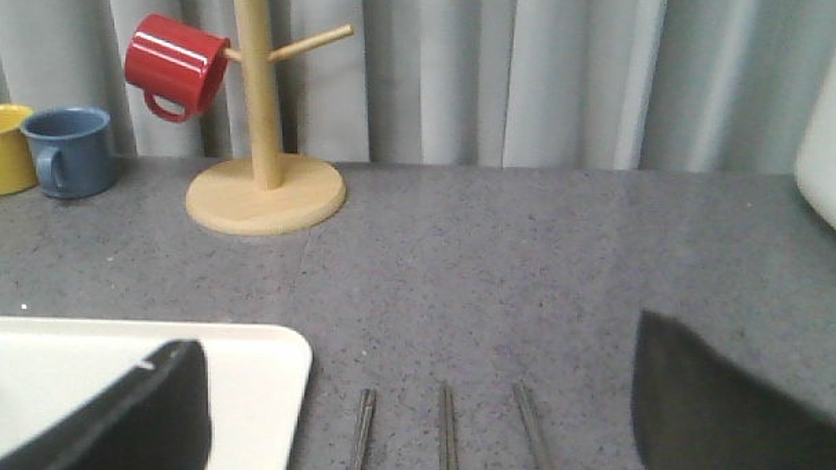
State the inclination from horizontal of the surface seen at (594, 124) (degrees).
89°

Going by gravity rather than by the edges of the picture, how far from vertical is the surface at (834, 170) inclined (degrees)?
4°

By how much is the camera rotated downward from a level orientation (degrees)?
32°

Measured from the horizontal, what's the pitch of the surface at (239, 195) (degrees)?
1°

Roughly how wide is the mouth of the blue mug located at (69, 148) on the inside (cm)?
6.2 cm

